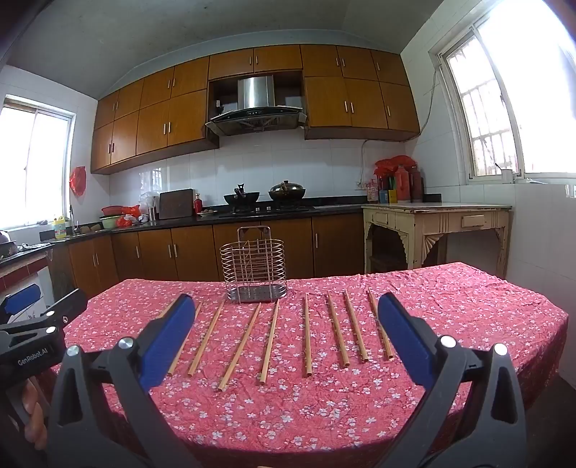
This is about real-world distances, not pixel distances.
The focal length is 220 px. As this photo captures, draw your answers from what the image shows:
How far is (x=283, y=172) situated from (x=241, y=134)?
1.911ft

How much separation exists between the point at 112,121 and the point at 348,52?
2575 mm

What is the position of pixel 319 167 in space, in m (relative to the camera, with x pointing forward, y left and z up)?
(2.060, -0.310, 0.654)

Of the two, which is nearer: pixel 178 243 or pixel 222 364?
pixel 222 364

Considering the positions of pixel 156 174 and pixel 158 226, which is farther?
pixel 156 174

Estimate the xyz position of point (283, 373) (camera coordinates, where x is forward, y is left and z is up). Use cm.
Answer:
(25.2, 0.5, -18.4)

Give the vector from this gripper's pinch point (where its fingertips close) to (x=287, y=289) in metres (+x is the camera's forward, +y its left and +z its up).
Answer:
(0.420, 0.001, -0.101)

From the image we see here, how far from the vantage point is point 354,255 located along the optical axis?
5.321 ft

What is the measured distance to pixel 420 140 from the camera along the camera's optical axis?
1.695 metres

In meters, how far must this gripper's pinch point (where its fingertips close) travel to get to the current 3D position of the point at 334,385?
0.185

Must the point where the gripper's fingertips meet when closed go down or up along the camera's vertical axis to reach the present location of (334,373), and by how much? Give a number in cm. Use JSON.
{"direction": "down", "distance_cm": 14.5}

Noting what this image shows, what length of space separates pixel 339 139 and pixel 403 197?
0.844 metres

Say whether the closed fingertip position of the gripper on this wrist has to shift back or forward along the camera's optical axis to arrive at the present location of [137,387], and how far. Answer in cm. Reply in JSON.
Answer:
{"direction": "back", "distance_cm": 8.6}

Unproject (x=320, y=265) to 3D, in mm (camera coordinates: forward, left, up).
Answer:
(1632, -253, -228)

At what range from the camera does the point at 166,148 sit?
5.591ft

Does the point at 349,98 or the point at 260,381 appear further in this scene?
the point at 349,98

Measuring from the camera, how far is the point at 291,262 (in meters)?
1.627

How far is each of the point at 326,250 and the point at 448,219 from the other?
3.099ft

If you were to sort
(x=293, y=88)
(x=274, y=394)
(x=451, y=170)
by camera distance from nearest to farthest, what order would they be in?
(x=274, y=394), (x=451, y=170), (x=293, y=88)

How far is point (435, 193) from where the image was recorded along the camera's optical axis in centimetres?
161.5

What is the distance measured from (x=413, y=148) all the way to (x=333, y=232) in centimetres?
130.4

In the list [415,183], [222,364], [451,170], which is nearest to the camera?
[222,364]

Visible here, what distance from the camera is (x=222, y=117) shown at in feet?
5.162

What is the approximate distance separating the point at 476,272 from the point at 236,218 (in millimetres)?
1458

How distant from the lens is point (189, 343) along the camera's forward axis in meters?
0.317

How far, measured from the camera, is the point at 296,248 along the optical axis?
160.9 cm

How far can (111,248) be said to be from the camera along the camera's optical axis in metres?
1.602
